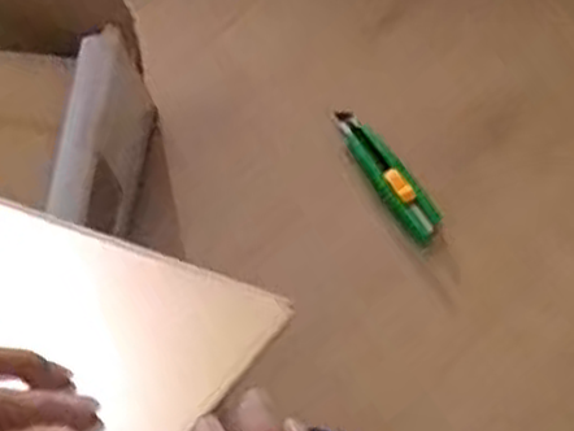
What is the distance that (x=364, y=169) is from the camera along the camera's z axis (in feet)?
3.105

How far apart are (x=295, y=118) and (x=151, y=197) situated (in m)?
0.172

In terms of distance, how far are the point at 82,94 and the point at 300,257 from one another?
10.01 inches

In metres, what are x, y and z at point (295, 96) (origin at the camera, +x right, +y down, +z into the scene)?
(0.009, -0.124, 0.998)

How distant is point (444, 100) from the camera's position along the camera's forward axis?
0.991 metres

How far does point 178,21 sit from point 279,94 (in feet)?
0.481

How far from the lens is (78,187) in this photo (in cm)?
83.2

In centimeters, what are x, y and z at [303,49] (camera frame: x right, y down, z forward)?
(1.7, -17.8, 102.6)

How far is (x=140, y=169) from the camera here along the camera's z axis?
36.27 inches

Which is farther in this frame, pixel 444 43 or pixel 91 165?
pixel 444 43

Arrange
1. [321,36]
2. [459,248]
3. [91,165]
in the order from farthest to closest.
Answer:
[321,36] → [459,248] → [91,165]

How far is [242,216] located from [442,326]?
0.222m

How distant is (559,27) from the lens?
40.63 inches

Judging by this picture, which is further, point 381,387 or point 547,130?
point 547,130

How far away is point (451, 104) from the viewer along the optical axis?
99.2 centimetres

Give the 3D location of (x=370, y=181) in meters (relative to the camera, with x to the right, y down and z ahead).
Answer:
(0.083, -0.034, 0.945)

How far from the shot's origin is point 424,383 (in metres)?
0.873

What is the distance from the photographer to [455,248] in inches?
36.67

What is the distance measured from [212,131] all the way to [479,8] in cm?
32.0

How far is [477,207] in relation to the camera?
37.52 inches

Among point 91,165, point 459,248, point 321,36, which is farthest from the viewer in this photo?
point 321,36

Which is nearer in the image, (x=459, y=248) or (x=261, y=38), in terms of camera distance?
(x=459, y=248)

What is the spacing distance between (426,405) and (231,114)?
35.9cm
